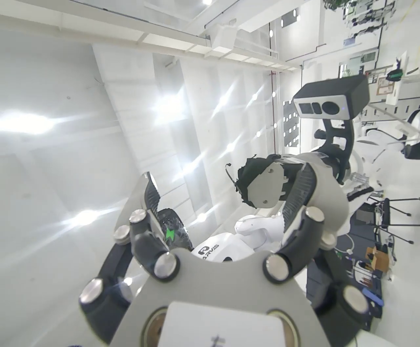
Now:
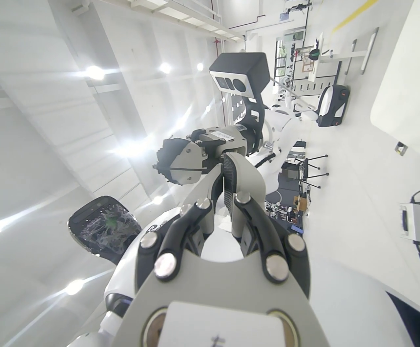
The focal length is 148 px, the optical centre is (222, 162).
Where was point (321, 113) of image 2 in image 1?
[409, 142]
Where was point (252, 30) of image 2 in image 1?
[310, 59]
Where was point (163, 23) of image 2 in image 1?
[226, 65]
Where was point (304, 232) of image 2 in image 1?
[385, 304]
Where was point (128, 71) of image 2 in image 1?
[195, 104]
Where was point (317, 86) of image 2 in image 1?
[400, 110]
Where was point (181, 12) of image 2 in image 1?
[243, 55]
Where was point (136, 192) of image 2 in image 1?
[185, 206]
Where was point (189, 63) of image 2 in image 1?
[244, 95]
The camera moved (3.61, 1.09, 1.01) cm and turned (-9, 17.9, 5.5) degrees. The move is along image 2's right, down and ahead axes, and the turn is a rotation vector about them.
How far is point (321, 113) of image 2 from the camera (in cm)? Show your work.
Same point in image 1: (409, 142)
Lens distortion: small
Without the rotation = (409, 142) rotated by (9, -17.9, -5.5) degrees = (322, 114)
Shift in x = 322 - 321 = 1 px, too small to triangulate
Depth by eye ~ 260.0 cm
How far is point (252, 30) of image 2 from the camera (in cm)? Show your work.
Same point in image 1: (310, 59)
Lens distortion: small
Without the rotation = (310, 59) rotated by (9, -17.9, -5.5) degrees = (252, 30)
Shift in x = 252 - 252 = 0 px, too small to triangulate
Depth by eye ~ 636.8 cm
